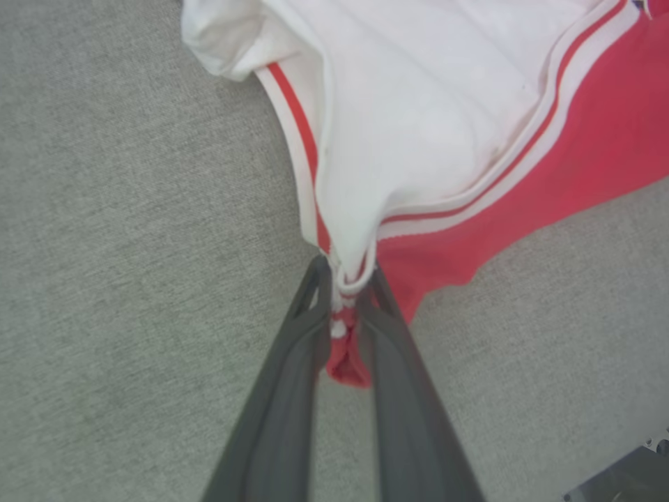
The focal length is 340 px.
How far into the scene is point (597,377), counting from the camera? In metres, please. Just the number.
0.151
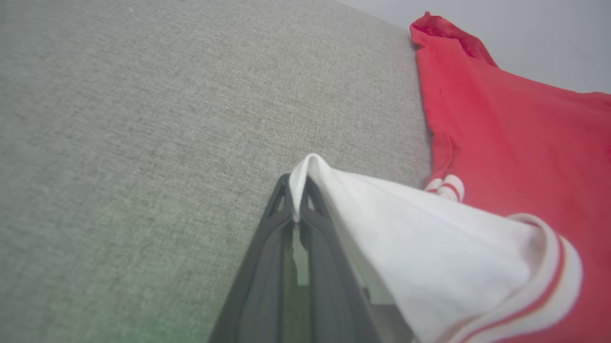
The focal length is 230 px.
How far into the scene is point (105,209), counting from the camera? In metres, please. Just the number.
0.089
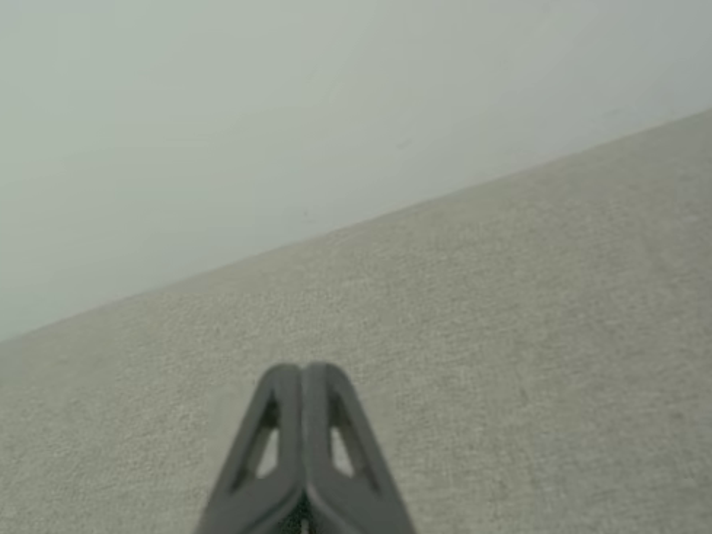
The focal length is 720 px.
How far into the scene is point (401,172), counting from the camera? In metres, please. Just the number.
0.685
